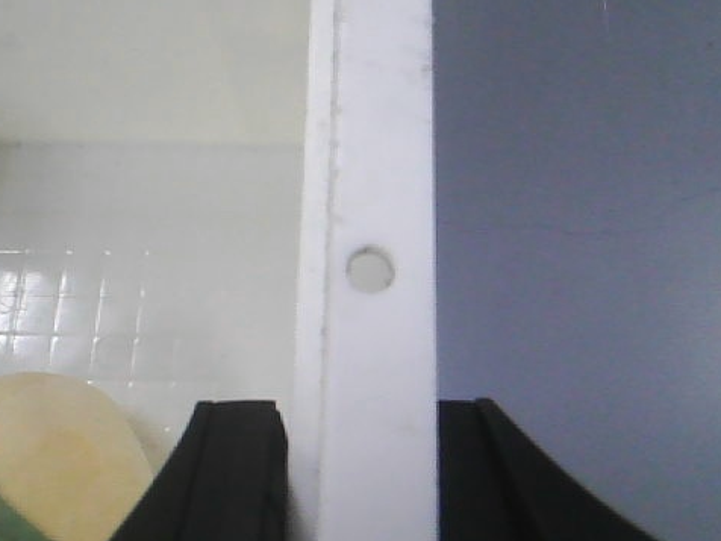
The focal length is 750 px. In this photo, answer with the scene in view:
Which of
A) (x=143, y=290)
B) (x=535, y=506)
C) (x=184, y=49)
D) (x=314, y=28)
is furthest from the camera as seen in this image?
(x=143, y=290)

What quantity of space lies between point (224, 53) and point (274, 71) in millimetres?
22

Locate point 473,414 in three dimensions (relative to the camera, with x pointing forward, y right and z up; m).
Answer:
(0.106, 0.016, -0.020)

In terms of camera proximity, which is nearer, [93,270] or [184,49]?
[184,49]

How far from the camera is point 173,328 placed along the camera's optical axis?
1.038 feet

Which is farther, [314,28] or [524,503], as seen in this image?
[314,28]

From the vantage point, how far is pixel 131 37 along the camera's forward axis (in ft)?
0.84

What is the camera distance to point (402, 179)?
9.9 centimetres

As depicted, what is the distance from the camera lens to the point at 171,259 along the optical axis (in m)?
0.33

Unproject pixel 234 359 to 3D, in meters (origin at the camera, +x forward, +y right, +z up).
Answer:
(0.312, -0.053, -0.037)

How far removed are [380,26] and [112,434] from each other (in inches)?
9.29

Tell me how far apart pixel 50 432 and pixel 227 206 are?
0.396 feet

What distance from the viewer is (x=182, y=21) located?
248 millimetres

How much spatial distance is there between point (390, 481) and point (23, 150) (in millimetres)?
324

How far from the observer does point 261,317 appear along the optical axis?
322 mm

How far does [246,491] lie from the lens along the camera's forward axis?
0.293ft

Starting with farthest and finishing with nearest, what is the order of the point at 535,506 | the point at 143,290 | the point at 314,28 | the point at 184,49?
the point at 143,290 > the point at 184,49 > the point at 314,28 > the point at 535,506

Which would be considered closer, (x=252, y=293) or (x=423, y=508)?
(x=423, y=508)

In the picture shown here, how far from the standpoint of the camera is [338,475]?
0.09m

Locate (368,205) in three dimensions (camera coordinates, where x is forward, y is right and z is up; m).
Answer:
(0.097, 0.001, 0.008)

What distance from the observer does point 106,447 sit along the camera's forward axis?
0.975 ft

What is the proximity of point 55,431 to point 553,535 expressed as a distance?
0.873 ft

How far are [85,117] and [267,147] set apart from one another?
0.08m
